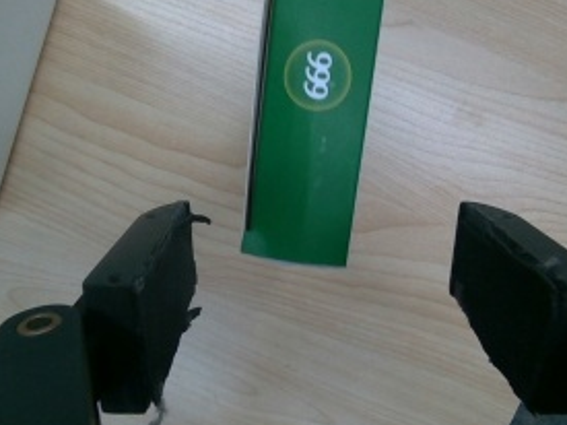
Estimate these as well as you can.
Point to the carton, then give the depth in centimeters.
(x=314, y=116), 11 centimeters
Estimate the distance that separates the spot at (x=287, y=135) and the spot at (x=289, y=95). Measure in centimeters. No need to be exact.
I get 1 centimeter.
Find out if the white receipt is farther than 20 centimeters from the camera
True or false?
I don't see any white receipt in this image.
